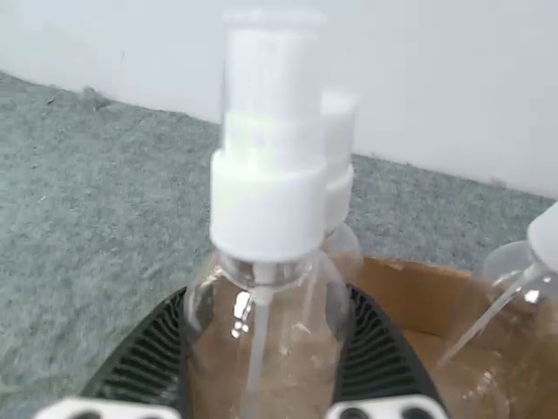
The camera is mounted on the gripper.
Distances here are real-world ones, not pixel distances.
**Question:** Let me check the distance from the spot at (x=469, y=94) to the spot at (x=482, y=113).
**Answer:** 18 millimetres.

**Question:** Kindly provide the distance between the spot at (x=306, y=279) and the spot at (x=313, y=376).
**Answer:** 24 millimetres.

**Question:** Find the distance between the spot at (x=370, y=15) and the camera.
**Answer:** 280 millimetres.

